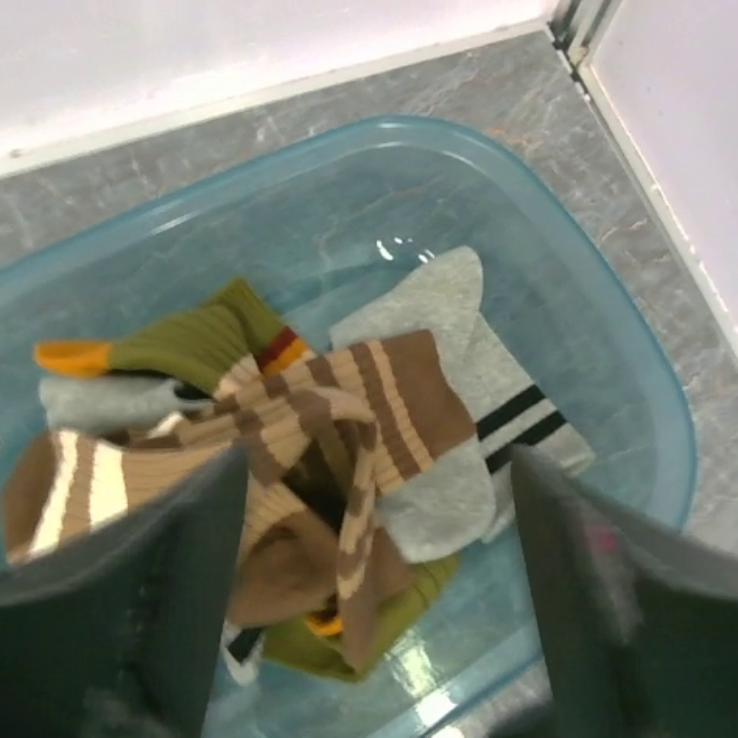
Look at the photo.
the bin at 609,312 lateral offset from jaws ... right 115 millimetres
